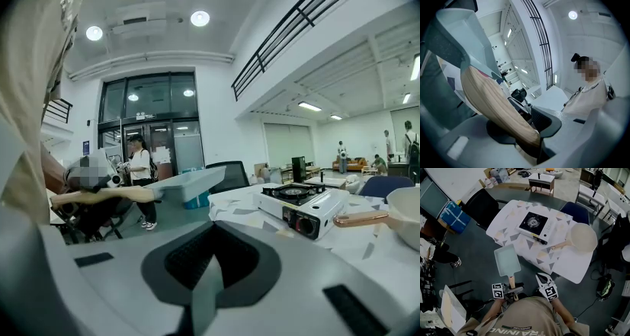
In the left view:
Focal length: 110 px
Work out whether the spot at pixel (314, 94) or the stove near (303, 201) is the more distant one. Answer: the spot at pixel (314, 94)
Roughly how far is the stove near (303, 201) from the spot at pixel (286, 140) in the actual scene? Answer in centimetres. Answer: 520 centimeters
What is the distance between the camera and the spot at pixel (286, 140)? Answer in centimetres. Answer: 433 centimeters
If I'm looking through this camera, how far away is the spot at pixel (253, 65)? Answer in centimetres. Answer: 226 centimeters
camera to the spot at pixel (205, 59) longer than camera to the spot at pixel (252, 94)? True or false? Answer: true
